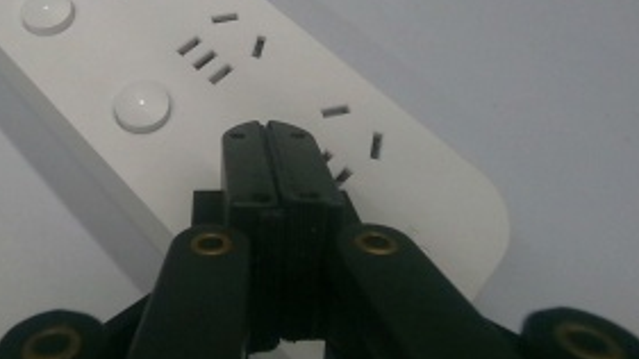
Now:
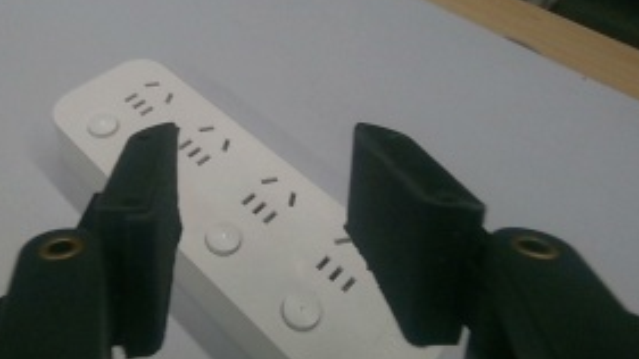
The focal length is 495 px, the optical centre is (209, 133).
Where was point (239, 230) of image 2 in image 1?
[170, 94]
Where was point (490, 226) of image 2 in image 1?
[552, 93]
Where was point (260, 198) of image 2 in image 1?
[207, 45]
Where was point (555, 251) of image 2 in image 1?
on the gripper
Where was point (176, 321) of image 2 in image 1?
[84, 227]
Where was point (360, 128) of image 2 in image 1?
on the gripper
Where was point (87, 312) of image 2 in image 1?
on the gripper
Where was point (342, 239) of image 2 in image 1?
[334, 109]
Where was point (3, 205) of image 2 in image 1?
out of view
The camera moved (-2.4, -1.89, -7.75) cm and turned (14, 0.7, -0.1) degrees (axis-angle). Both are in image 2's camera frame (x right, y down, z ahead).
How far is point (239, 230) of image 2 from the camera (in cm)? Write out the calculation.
Match in image 1: (170, 94)
Lens distortion: small
With the camera's turn undone = (170, 94) rotated by (-14, -0.7, 0.1) degrees = (163, 216)
Shift in x = 163 - 239 = -76 px
Pixels from centre = 163 - 209 = -46 px
Depth = (focal length * move right - pixels from centre * move ahead) / shift = (495 * (-2.4) - (-46) * (-7.75)) / (-76) = (-1188 - 356.5) / (-76) = -1544.5 / (-76) = 20.3 cm
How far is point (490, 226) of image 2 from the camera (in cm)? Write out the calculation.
Match in image 1: (552, 93)
Lens distortion: small
With the camera's turn undone = (552, 93) rotated by (-14, -0.7, 0.1) degrees = (547, 215)
Shift in x = 547 - 490 = 57 px
Pixels from centre = 547 - 209 = 338 px
Depth = (focal length * move right - pixels from centre * move ahead) / shift = (495 * (-2.4) - 338 * (-7.75)) / 57 = (-1188 - (-2619.5)) / 57 = 1431.5 / 57 = 25.1 cm
